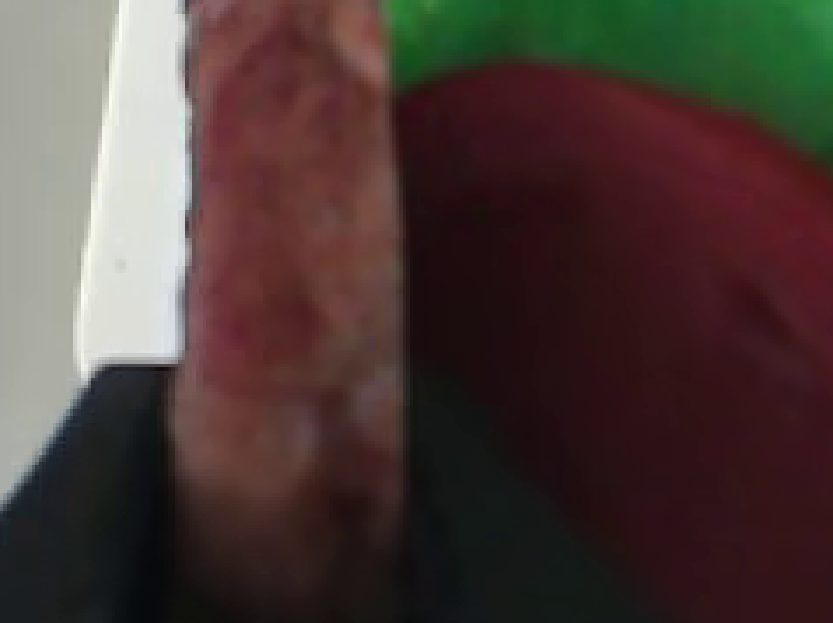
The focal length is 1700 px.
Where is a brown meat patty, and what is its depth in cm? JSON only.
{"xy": [292, 215], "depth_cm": 10.5}
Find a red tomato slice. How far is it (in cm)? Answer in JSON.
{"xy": [715, 393], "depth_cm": 13.7}
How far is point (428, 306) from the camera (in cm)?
16.2
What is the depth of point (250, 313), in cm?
10.0
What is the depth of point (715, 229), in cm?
13.5
